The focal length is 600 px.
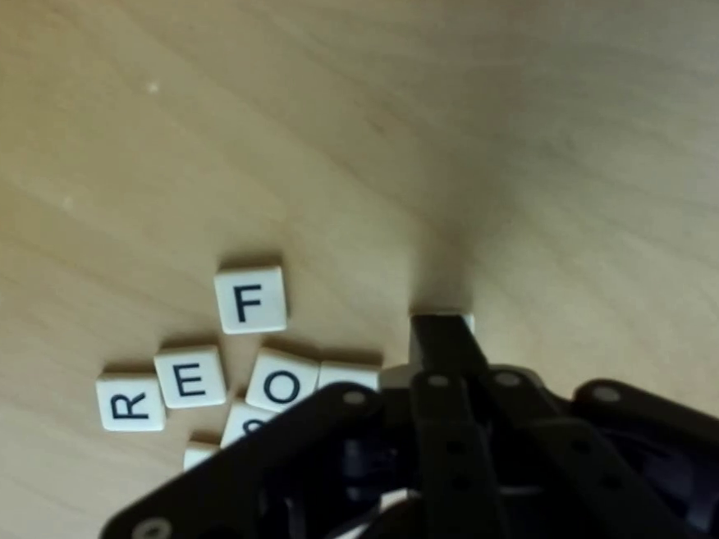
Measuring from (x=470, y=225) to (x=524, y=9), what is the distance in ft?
0.179

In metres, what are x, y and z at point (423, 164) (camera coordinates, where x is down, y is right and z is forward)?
(-0.028, 0.017, 0.160)

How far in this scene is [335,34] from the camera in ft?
0.486

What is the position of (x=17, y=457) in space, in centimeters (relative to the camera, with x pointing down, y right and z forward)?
(6.1, -11.1, 19.1)

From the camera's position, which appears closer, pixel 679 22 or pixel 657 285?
pixel 679 22

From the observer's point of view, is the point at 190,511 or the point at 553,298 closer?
the point at 190,511

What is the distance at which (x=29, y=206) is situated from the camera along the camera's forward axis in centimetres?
16.1

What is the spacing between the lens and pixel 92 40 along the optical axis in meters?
0.147

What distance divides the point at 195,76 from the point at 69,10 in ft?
0.108

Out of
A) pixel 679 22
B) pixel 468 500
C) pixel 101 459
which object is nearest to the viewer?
pixel 468 500

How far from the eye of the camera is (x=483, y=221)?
0.166 m

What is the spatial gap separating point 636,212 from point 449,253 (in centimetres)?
5.1

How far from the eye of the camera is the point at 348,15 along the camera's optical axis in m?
0.147

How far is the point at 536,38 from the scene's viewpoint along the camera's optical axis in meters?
0.150

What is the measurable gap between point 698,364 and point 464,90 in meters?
0.109

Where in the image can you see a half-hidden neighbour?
(347, 375)

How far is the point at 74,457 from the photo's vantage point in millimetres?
191

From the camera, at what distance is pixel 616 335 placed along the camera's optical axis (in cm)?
18.0

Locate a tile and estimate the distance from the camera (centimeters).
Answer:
(270,299), 16.8 centimeters
